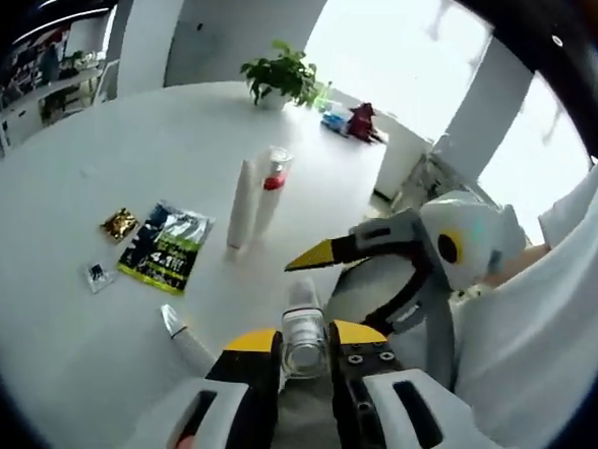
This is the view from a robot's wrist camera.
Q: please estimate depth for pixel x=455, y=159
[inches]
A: 72.2 in.
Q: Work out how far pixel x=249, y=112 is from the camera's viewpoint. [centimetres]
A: 85.5 cm.
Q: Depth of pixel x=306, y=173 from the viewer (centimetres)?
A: 61.3 cm.
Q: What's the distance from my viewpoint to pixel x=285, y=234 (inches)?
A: 16.3 in.
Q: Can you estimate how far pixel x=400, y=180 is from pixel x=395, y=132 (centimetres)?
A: 56.6 cm.
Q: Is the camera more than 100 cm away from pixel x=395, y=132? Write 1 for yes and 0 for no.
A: 1
